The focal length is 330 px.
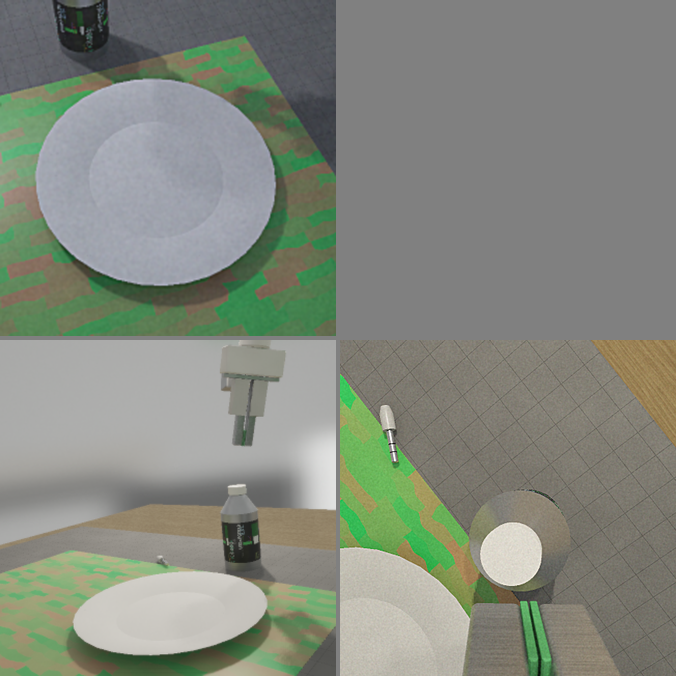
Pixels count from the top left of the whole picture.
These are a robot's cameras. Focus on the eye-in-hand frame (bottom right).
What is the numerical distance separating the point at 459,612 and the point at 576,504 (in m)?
0.142

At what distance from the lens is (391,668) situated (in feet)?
1.054

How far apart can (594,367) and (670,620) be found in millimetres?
228

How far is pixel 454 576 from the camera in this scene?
312 mm

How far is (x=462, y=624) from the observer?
29.7 cm

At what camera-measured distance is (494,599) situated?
1.011ft

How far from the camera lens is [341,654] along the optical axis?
12.88 inches

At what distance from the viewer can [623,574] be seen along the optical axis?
0.293 metres

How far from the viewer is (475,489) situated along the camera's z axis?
0.999ft

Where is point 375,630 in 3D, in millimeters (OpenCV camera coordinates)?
(-130, 120, 321)

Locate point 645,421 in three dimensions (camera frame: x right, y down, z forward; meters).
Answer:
(0.116, -0.072, 0.283)

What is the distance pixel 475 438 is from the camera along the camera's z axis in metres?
0.302

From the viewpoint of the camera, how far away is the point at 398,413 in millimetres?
309

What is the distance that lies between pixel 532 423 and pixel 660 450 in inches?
4.36

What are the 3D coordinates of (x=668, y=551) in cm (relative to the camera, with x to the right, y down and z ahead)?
(13.7, 3.7, 28.7)

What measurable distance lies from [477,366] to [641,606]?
0.258 meters
